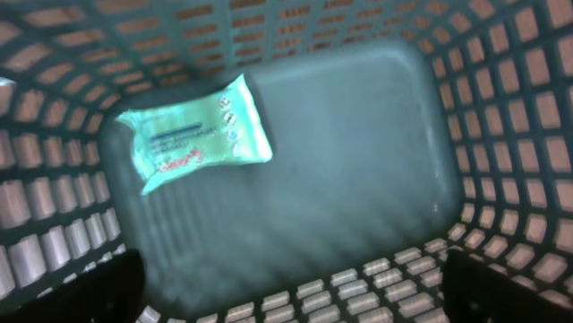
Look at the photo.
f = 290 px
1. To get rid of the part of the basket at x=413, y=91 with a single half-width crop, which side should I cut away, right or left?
right
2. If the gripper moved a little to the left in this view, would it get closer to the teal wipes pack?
yes
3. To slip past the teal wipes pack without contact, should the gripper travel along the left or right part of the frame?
right
